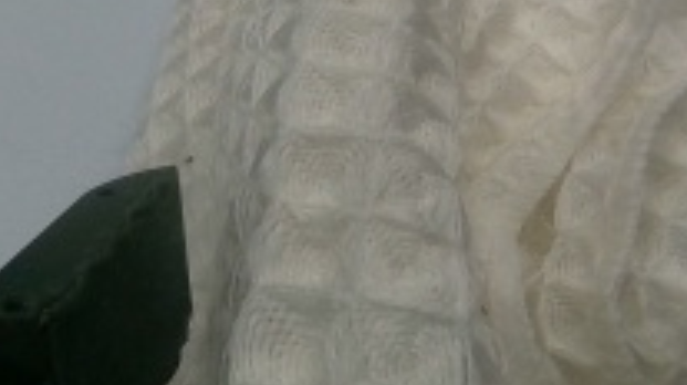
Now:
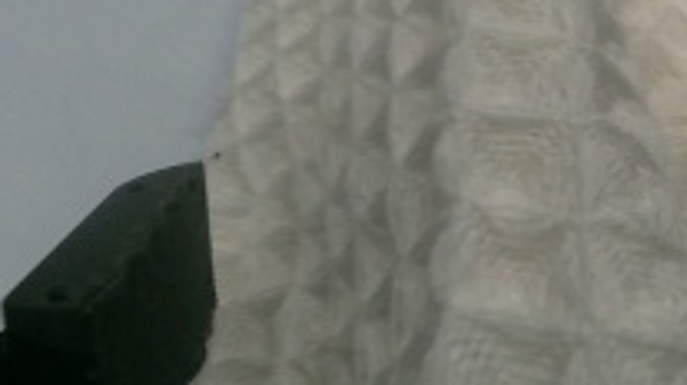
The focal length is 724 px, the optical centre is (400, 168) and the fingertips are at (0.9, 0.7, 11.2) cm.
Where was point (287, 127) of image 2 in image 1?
[189, 146]
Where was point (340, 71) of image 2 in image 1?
[226, 97]
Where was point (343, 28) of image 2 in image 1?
[232, 60]
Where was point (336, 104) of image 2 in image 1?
[222, 126]
